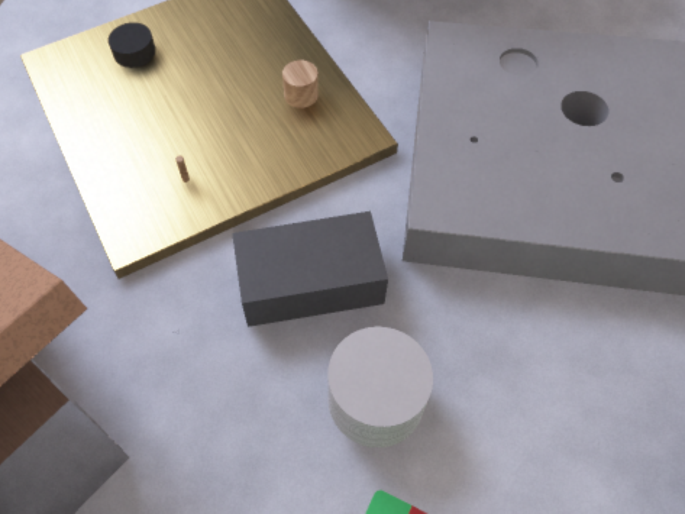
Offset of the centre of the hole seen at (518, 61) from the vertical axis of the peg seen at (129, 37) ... 8.9 inches
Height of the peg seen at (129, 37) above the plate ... 0.5 inches
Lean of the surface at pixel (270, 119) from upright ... 90 deg
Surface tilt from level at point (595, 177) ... 0 deg
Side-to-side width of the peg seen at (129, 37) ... 1.0 inches
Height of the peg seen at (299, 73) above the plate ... 0.7 inches
